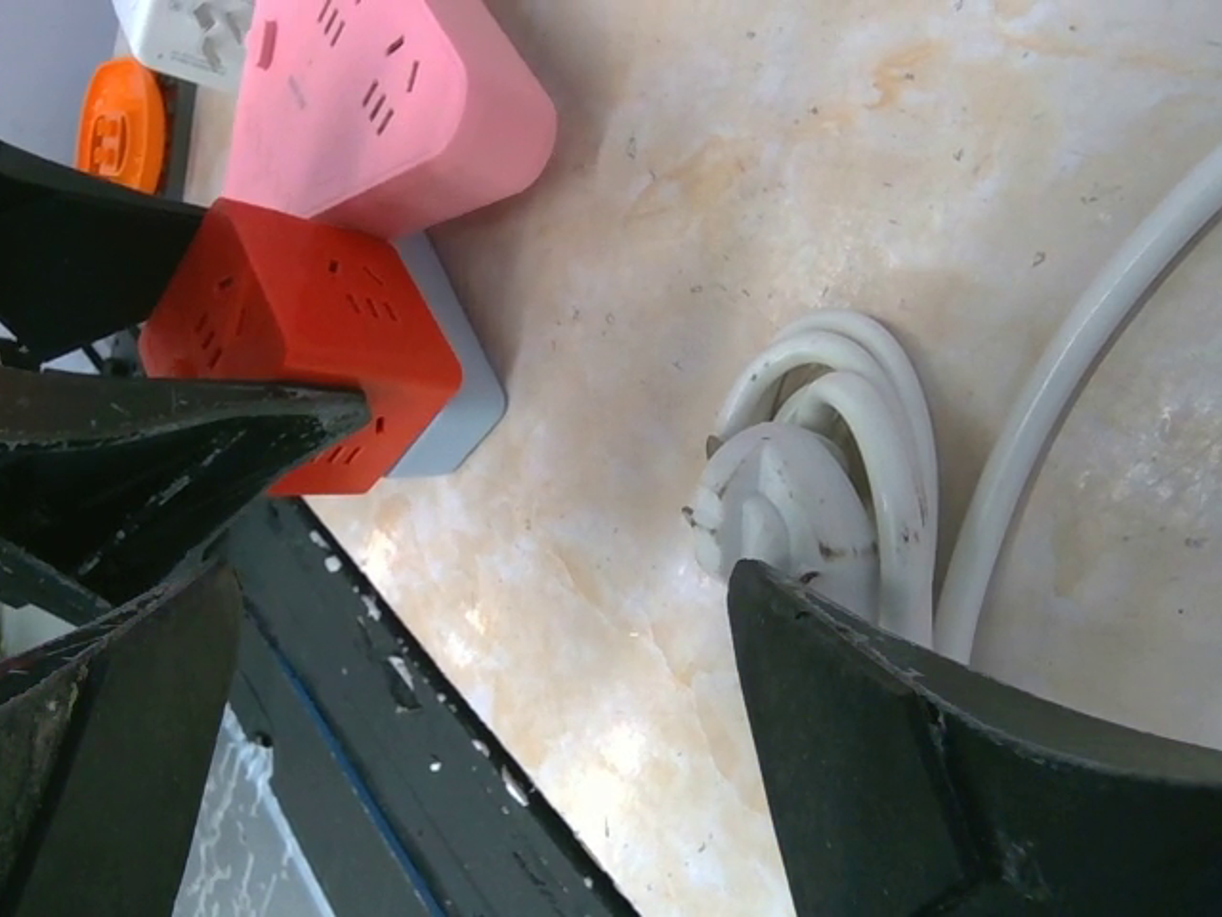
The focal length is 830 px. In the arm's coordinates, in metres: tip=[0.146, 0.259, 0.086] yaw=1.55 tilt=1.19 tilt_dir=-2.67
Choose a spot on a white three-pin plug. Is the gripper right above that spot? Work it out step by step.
White three-pin plug: at (772, 507)
Spot straight below the gripper: (730, 569)
Gap right in the image ≈ 0.034 m
Gap up in the image ≈ 0.013 m
Image right, in the arm's axes = (cos(yaw), sin(yaw)) = (cos(1.55), sin(1.55)) = (0.021, 1.000)
Image up, in the arm's axes = (-sin(yaw), cos(yaw)) = (-1.000, 0.021)
Move = gap right · image right + gap up · image up = 0.034 · (0.021, 1.000) + 0.013 · (-1.000, 0.021) = (-0.012, 0.034) m
New position = tip + move = (0.146, 0.259) + (-0.012, 0.034) = (0.134, 0.293) m
Length of the move = √((-0.012)² + 0.034²) = 0.036 m
Lined up (within 0.02 m)? 0.036 ≥ 0.02, so no
